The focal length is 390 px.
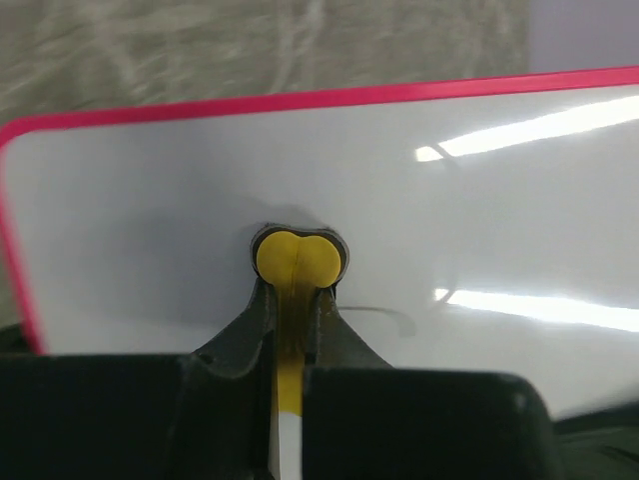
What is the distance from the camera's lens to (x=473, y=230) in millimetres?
146

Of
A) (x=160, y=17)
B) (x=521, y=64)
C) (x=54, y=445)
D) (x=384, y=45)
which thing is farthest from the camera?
(x=521, y=64)

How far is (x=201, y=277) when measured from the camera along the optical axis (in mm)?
159

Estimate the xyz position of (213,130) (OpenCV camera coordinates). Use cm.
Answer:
(-3.8, -4.1, 14.2)

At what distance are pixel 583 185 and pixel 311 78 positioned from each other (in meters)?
0.20

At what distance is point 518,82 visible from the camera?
0.13 meters

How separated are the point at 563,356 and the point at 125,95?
0.24 m

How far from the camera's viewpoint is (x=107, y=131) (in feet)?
0.48

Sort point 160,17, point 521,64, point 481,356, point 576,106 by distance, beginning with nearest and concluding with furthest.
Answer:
point 576,106 → point 481,356 → point 160,17 → point 521,64

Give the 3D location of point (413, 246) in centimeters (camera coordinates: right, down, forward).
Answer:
(3.7, 0.1, 14.9)

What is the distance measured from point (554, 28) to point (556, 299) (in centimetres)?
53.2

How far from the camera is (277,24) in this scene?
25.3 centimetres

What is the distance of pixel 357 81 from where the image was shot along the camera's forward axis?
0.31 meters

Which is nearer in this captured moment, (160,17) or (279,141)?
(279,141)

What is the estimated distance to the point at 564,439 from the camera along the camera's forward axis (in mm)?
158

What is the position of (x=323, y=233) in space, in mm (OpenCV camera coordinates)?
(2, -3, 132)

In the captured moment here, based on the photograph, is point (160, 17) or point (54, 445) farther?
point (160, 17)

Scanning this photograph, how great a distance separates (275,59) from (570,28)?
46.8 cm

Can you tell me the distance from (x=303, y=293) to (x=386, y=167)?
0.05 meters

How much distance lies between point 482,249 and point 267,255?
8.1 cm

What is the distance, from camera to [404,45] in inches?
13.44

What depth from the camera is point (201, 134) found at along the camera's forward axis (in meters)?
0.14
